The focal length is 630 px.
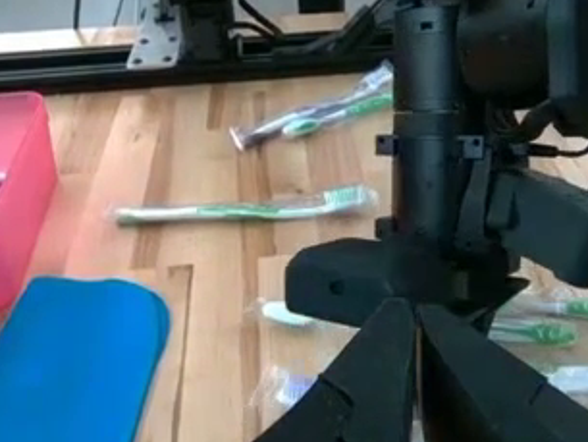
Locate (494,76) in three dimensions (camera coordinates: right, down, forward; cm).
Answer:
(8.0, -5.7, 24.1)

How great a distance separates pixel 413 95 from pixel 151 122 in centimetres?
37.7

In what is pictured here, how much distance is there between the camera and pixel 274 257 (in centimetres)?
43.6

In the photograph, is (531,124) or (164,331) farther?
(164,331)

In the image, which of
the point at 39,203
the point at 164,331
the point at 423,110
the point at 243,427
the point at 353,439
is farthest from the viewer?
the point at 39,203

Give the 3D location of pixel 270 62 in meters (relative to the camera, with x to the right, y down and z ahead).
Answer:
(-0.022, -0.162, 0.647)

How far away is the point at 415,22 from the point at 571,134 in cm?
8.5

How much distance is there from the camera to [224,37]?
0.647 m

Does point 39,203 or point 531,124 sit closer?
point 531,124

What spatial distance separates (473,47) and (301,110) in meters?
0.342

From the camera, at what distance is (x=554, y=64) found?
0.208 metres

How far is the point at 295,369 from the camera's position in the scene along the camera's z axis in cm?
35.8

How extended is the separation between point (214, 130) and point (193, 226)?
14.0cm

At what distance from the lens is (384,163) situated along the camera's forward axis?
519 millimetres

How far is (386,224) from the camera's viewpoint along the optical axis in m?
0.303

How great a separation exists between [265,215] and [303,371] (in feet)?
0.481

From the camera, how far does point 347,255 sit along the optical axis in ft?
0.870

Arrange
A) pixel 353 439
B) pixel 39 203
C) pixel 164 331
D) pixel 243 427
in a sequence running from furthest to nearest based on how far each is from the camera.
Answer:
1. pixel 39 203
2. pixel 164 331
3. pixel 243 427
4. pixel 353 439

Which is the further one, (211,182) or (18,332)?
(211,182)

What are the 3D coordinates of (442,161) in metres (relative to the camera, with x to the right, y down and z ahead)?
(0.065, -0.026, 0.268)

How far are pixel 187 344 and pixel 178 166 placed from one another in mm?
197

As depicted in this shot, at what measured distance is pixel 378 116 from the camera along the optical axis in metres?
0.581

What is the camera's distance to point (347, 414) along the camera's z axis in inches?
2.62
